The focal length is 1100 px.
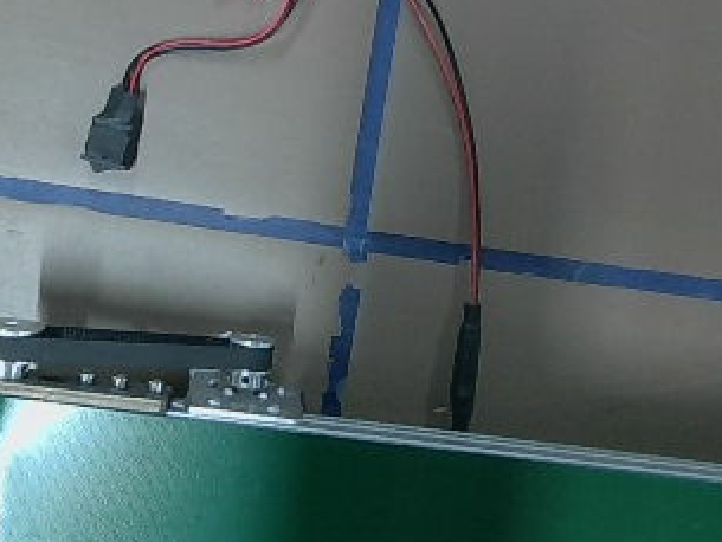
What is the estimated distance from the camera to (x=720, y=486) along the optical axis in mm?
450

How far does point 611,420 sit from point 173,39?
10.63 inches

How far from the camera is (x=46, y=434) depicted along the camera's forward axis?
1.422 ft

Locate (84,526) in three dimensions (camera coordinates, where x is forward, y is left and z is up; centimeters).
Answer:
(43.9, 11.1, -10.3)

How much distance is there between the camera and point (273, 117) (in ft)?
1.640

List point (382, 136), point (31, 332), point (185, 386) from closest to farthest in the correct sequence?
point (31, 332)
point (185, 386)
point (382, 136)

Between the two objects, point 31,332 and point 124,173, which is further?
point 124,173

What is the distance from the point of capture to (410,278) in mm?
515

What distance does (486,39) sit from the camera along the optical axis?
1.650 feet

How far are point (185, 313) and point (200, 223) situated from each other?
43 millimetres

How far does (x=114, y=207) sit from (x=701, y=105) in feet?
0.894

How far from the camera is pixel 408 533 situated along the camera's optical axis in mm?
445

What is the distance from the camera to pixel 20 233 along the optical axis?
498 millimetres

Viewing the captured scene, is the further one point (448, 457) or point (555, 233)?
point (555, 233)

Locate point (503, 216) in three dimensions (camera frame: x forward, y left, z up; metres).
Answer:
(0.515, -0.065, 0.025)

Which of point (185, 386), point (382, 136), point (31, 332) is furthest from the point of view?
point (382, 136)

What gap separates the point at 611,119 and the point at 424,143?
0.086 m

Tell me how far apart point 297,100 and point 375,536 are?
0.194 m

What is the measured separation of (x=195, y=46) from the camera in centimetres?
49.2

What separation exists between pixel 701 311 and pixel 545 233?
3.20 inches

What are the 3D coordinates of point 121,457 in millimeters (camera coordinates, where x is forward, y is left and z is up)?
(437, 96, -75)

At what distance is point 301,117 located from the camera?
501 millimetres
